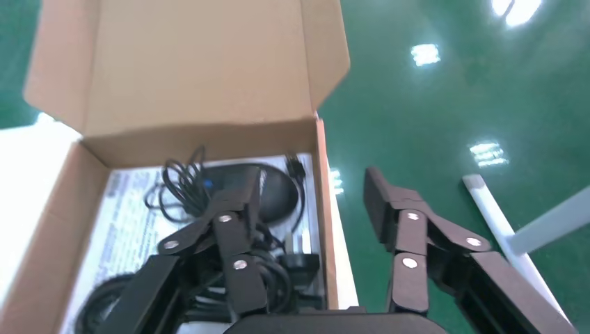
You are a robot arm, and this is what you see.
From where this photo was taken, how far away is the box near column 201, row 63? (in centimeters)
29.9
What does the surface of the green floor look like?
It looks smooth and glossy, with bright reflections of lights on it.
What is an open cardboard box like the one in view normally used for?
It is normally used for storing, packing or shipping things.
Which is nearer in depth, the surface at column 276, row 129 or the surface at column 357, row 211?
surface at column 276, row 129
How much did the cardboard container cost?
The photo can't tell us what it cost.
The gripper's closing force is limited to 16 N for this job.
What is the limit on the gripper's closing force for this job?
The closing force is limited to 16 N.
